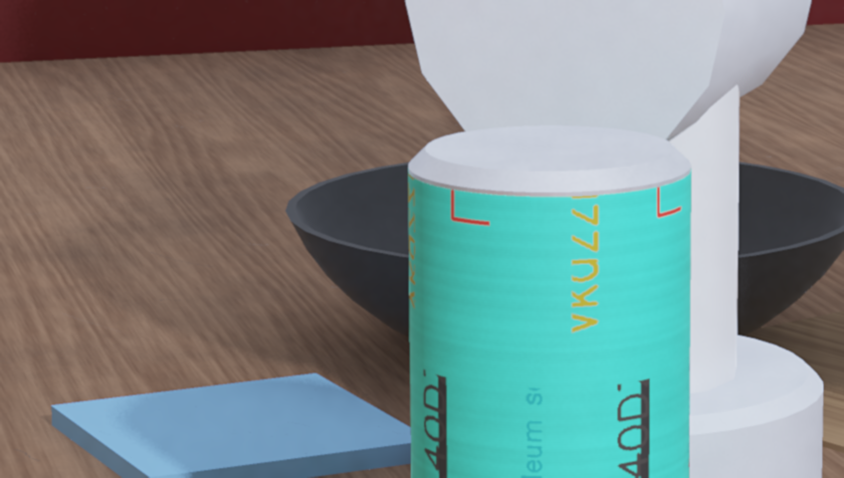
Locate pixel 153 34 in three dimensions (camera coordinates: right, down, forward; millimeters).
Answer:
(-136, -104, 1701)

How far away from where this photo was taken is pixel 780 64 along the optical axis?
165.9 centimetres

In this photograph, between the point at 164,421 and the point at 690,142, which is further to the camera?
the point at 164,421

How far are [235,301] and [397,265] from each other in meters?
0.161

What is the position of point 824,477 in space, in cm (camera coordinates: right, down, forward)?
(11.4, 6.7, 94.7)

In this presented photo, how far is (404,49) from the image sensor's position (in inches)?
67.58

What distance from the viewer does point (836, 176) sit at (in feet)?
4.515

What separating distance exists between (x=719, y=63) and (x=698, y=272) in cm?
6.7

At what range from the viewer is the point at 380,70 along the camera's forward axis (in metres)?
1.652

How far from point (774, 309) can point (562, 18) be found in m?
0.211

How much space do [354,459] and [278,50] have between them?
30.66 inches

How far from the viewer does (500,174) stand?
29.75 inches

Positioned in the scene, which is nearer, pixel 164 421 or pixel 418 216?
pixel 418 216

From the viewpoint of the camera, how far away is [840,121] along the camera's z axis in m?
1.500

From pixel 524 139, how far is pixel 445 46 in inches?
3.61

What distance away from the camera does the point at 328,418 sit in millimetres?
990

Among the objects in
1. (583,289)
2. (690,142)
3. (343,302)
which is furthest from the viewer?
(343,302)

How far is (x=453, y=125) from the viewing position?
1.499 metres

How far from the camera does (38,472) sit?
37.79 inches

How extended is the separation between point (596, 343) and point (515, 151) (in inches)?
1.99

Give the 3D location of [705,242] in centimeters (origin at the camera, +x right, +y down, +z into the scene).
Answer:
(7.6, 0.1, 89.6)

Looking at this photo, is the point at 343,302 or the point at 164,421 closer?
the point at 164,421

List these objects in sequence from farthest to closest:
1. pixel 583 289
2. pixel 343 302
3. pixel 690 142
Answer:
pixel 343 302 → pixel 690 142 → pixel 583 289
